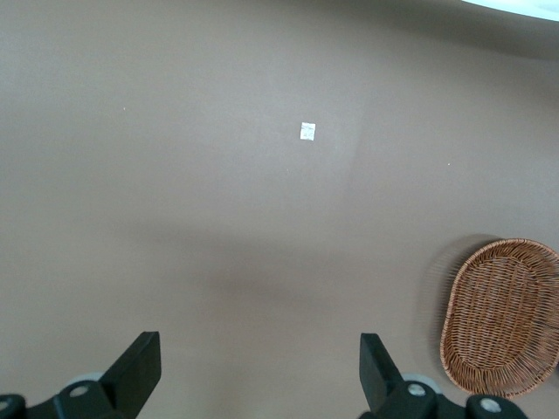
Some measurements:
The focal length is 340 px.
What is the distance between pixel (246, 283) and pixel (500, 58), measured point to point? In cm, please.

59.3

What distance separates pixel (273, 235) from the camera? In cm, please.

60.9

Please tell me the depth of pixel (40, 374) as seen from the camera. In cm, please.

62.7

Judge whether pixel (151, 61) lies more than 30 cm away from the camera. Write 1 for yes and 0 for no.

1

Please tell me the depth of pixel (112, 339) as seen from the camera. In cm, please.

62.3

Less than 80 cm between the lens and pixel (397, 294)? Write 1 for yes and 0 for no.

1

